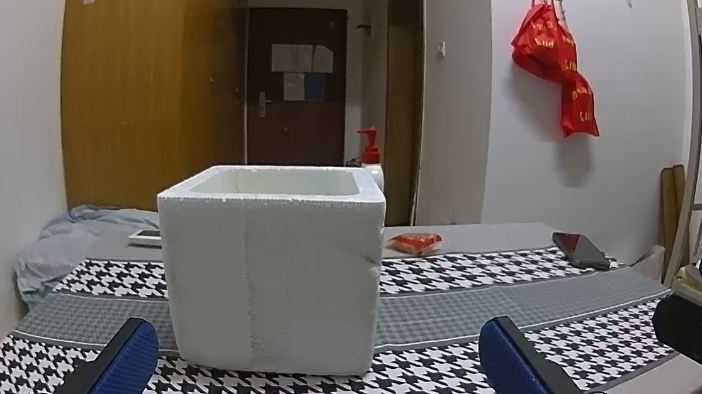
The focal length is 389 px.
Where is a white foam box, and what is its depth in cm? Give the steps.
Location: (274, 268)
Edge pixels: (164, 267), (379, 272)
Apparent size = √((379 - 164)² + (272 - 267)²) = 215 px
True size ≈ 17.5 cm
Depth = focal length × true size / apparent size = 389 × 17.5 / 215 = 31.7 cm
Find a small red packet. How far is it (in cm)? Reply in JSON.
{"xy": [414, 241], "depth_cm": 62.2}
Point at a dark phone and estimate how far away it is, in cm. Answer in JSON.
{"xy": [580, 249], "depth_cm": 58.7}
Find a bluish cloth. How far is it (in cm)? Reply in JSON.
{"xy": [62, 246], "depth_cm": 121.4}
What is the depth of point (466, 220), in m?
1.734
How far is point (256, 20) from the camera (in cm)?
373.5
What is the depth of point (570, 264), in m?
0.553
